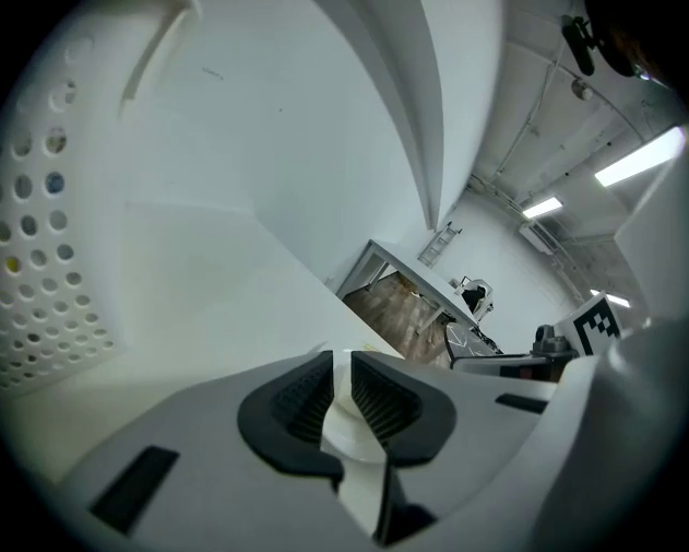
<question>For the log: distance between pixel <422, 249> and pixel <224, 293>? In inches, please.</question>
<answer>About 190.4 in, straight-line.</answer>
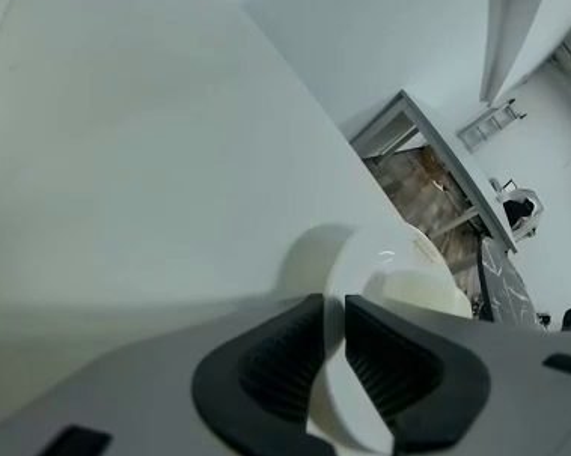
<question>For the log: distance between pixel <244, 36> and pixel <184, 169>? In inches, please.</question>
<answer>About 9.2 in, straight-line.</answer>
